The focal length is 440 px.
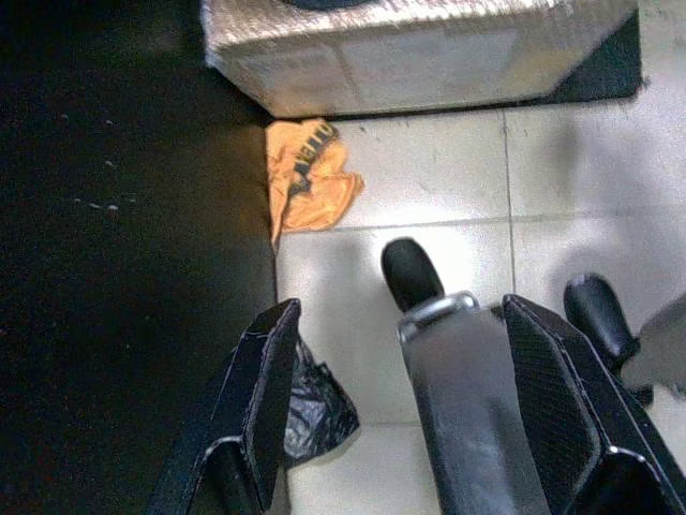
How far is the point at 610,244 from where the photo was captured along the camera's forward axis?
610 millimetres

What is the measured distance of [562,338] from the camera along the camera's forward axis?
0.086m

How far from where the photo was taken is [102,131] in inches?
10.15

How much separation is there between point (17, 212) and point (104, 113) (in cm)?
9.3

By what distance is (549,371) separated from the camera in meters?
0.086

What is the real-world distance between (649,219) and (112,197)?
66.1 cm

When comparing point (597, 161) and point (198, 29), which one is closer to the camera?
point (198, 29)

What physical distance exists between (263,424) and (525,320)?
0.202 ft

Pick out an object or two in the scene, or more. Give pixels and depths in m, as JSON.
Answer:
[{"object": "small black bag", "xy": [312, 406], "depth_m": 0.625}, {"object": "orange cloth", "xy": [309, 188], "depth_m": 0.628}]

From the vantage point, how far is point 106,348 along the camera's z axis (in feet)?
0.833

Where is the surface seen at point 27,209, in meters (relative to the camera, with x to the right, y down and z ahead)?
(-0.149, -0.023, 0.202)

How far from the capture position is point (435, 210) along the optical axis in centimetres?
63.0

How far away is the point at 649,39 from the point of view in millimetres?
599

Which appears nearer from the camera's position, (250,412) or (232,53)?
(250,412)

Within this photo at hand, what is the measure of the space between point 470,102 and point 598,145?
0.201 m

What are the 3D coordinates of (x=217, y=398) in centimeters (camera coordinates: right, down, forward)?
(-2.3, 2.4, 7.6)

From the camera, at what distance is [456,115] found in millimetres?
624

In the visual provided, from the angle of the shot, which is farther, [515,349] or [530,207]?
[530,207]
